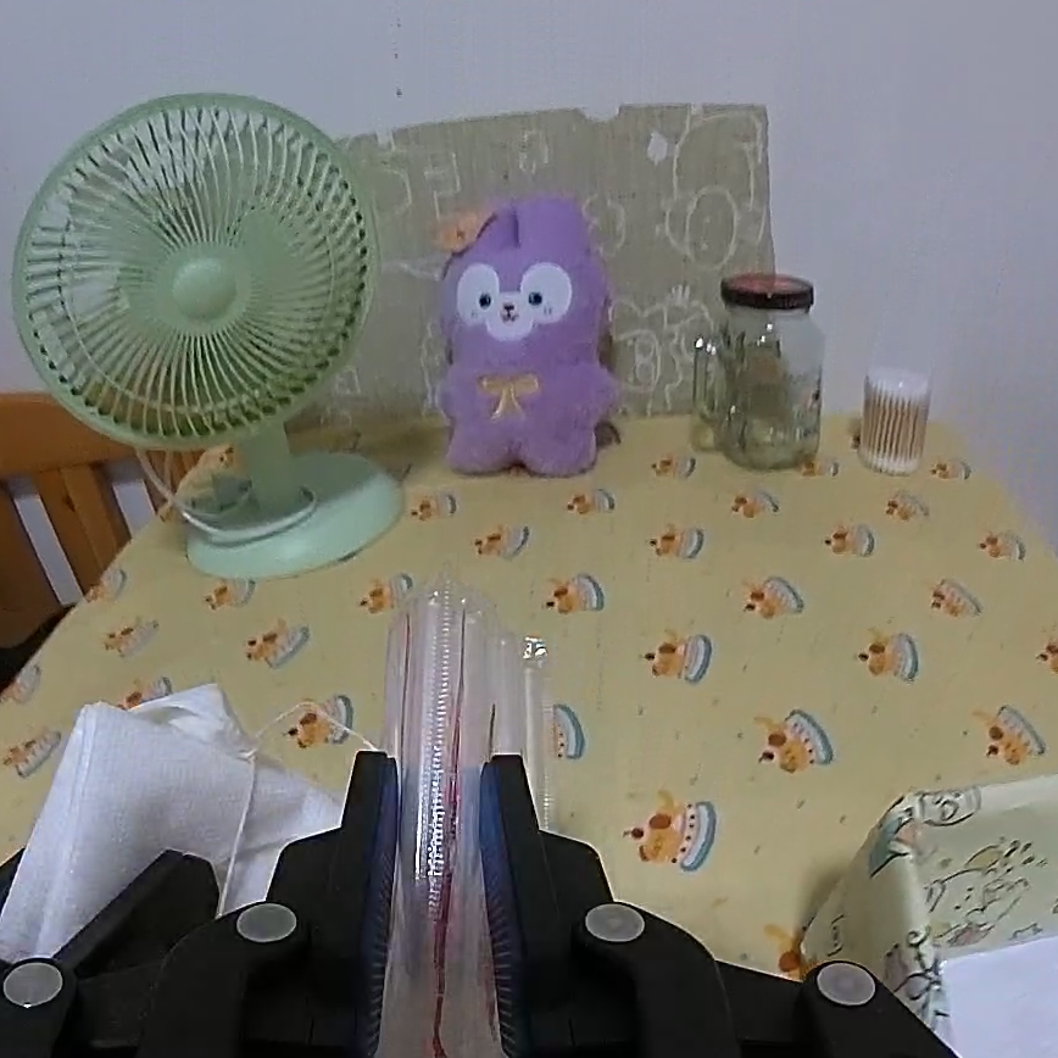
the purple plush rabbit at [530, 356] width, estimated - 127 mm
the purple plush rabbit at [530, 356] ↔ the white cloth at [162, 801] distance - 488 mm
farther object (the white cloth at [162, 801] | the purple plush rabbit at [530, 356]) - the purple plush rabbit
